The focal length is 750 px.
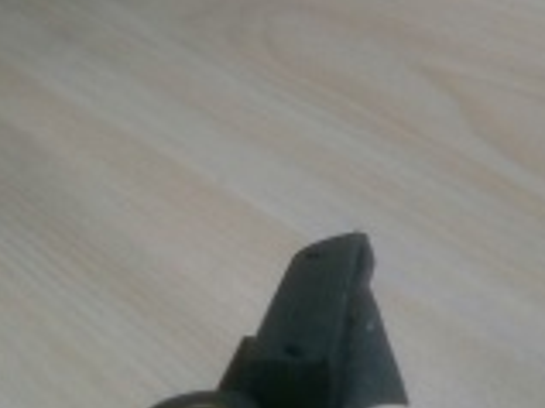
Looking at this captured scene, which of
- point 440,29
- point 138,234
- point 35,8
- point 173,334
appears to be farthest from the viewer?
point 35,8

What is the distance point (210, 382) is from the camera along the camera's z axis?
0.546 feet

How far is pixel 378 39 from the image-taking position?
0.800ft

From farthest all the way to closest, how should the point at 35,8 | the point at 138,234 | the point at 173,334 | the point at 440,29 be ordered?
the point at 35,8 > the point at 440,29 > the point at 138,234 > the point at 173,334

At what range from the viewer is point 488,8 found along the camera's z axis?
24.0cm

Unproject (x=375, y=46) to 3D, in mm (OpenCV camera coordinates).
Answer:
(34, -51, 241)

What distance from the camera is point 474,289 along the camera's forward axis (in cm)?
16.3

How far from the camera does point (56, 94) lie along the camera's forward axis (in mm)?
269

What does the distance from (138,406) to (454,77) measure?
5.00 inches

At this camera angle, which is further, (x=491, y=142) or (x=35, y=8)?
(x=35, y=8)

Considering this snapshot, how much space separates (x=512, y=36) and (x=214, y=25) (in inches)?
4.20

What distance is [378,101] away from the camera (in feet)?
0.72

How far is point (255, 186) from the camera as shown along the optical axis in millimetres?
208

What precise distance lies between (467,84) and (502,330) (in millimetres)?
88

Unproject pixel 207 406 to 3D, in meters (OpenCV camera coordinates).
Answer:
(-0.006, 0.019, 0.071)

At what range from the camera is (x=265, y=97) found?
236 millimetres

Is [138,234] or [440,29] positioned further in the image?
[440,29]

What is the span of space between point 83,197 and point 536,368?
137 mm

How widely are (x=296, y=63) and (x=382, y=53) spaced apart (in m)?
0.03

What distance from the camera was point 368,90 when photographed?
0.739 feet

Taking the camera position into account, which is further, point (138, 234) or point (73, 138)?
point (73, 138)

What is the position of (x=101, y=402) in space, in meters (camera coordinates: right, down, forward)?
(-0.037, 0.044, 0.171)
